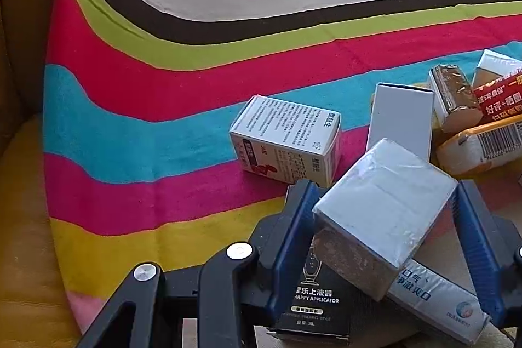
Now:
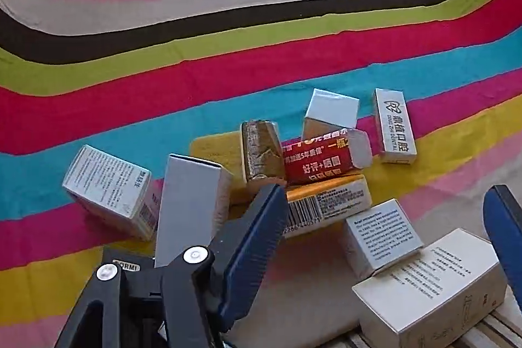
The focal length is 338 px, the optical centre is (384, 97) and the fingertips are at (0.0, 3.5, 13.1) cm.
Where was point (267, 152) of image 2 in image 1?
[461, 90]
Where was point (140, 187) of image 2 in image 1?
[331, 126]
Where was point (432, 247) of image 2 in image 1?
out of view
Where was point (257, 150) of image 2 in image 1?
[451, 89]
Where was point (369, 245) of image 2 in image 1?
out of view
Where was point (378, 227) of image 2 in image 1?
out of view
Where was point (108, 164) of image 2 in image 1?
[288, 109]
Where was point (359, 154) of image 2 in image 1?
out of view
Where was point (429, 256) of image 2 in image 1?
out of view
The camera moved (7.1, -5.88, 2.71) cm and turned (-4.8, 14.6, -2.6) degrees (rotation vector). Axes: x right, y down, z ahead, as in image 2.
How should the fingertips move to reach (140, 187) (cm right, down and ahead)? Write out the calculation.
Same point in image 1: (331, 126)
Lens distortion: too large to triangulate
Depth ≈ 17.0 cm
Right of the camera ≈ -15.7 cm
Down from the camera ≈ 5.8 cm
Offset = (right, down, depth) - fingertips = (-15.7, 5.8, 17.0) - (0.0, 3.5, 13.1) = (-15.7, 2.3, 3.9) cm
Between the fingers? no
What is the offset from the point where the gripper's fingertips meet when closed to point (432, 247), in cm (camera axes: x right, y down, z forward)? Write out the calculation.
Same point in image 1: out of view, so can't triangulate
Depth ≈ 21.6 cm
Right of the camera ≈ 3.4 cm
Down from the camera ≈ 10.5 cm
Offset = (right, down, depth) - fingertips = (3.4, 10.5, 21.6) - (0.0, 3.5, 13.1) = (3.4, 7.0, 8.5) cm
Between the fingers? no
